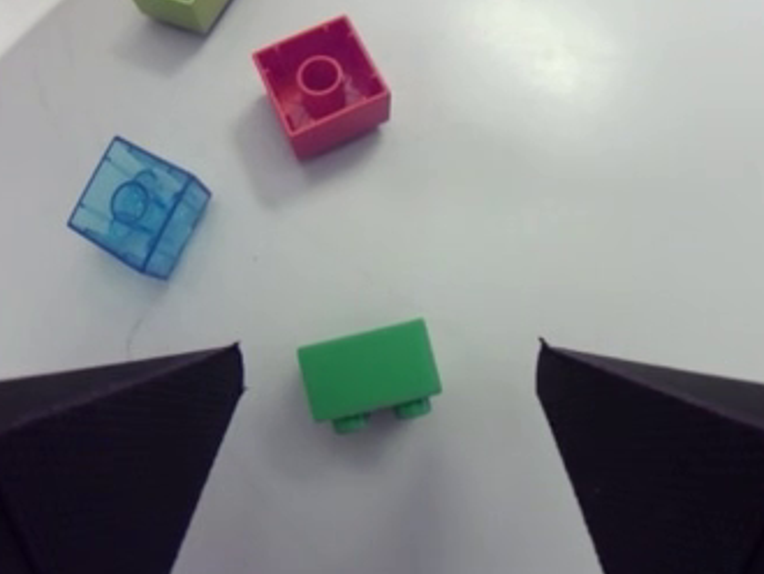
Zoomed in at the bottom of this image and scrolling up, which of the green brick at <371, 376> or the translucent blue brick at <140, 207> comes into view first?
a. the translucent blue brick
b. the green brick
b. the green brick
If one person said the translucent blue brick at <140, 207> is left of the red brick at <322, 84> and another said the red brick at <322, 84> is left of the translucent blue brick at <140, 207>, which claim would be right, the first claim or the second claim?
a. the second claim
b. the first claim
b. the first claim
If the photo were rotated 90 degrees clockwise, which would be further right: the translucent blue brick at <140, 207> or the red brick at <322, 84>?
a. the translucent blue brick
b. the red brick
b. the red brick
For someone standing behind the camera and looking the same way, is the translucent blue brick at <140, 207> to their right or left?
a. right
b. left
b. left
